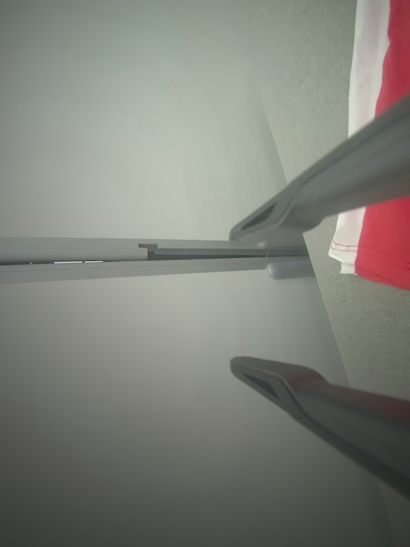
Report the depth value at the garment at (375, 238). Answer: 22.8 cm
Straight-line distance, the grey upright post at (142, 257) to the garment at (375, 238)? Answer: 37.9 cm
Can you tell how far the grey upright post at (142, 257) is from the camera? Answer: 50.9 cm
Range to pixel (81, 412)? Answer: 37.7 cm
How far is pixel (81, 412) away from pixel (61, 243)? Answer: 26.4 cm
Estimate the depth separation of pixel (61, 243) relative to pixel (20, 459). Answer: 13.3 cm
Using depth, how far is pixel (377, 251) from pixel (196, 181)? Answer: 44.7 cm
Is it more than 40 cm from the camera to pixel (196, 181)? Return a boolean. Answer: True
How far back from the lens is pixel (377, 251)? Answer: 22.6 cm
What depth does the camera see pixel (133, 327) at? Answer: 44.7 cm
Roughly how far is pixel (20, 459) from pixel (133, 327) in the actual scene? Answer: 22.1 cm
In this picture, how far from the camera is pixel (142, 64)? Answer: 66.7 cm
